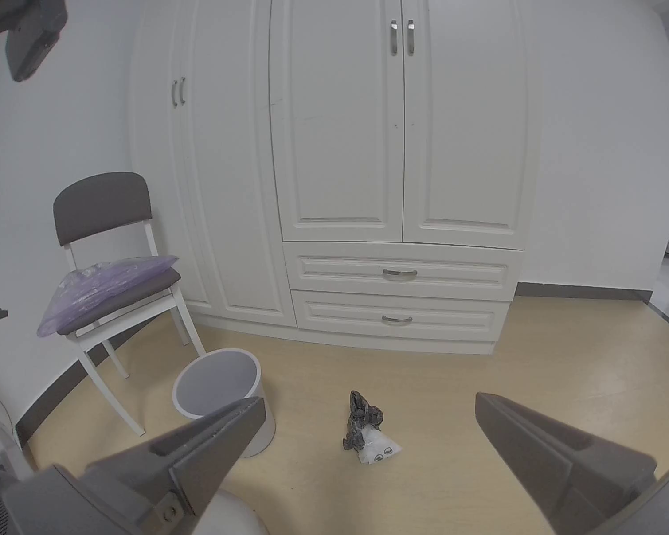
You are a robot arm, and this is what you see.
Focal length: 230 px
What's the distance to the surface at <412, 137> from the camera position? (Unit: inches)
22.1
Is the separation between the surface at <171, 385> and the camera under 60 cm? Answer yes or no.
No
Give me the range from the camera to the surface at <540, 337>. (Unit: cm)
77.3
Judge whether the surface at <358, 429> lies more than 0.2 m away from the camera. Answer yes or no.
Yes
